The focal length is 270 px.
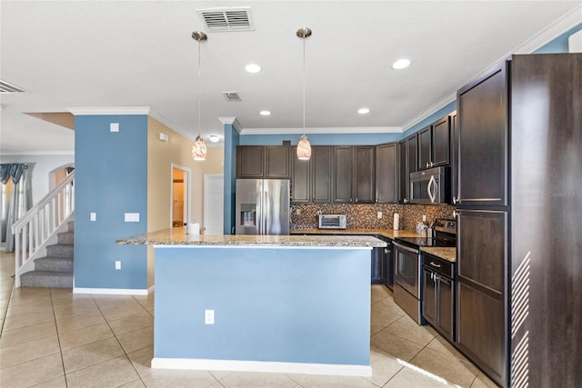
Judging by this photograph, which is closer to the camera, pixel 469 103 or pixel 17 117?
pixel 469 103

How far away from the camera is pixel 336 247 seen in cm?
214

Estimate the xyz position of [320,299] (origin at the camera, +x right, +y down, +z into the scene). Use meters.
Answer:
(0.25, 0.88, 2.28)

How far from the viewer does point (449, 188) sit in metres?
3.09

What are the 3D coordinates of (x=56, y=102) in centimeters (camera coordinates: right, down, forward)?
(-325, -127, 377)

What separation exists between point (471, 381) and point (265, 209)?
3162mm

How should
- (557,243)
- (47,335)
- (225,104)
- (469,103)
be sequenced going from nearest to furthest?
1. (557,243)
2. (469,103)
3. (47,335)
4. (225,104)

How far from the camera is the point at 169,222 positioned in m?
4.80

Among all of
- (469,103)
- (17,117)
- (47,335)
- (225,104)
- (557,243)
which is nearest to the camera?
(557,243)

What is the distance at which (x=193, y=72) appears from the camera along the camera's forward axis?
9.52ft

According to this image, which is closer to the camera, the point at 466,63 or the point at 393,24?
the point at 393,24

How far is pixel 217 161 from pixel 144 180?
2841mm

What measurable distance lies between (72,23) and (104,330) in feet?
9.80

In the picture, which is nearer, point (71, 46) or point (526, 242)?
point (526, 242)

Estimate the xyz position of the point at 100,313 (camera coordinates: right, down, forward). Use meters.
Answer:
(-2.42, 1.51, 3.45)

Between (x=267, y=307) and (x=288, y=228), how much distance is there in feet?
7.14

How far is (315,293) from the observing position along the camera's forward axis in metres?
2.28

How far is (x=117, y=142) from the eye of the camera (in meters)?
4.15

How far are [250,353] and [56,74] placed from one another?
350cm

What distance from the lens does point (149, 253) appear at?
13.7 ft

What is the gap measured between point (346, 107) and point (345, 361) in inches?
126

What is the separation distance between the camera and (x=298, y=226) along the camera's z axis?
17.1ft

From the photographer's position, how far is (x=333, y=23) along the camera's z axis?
6.84ft
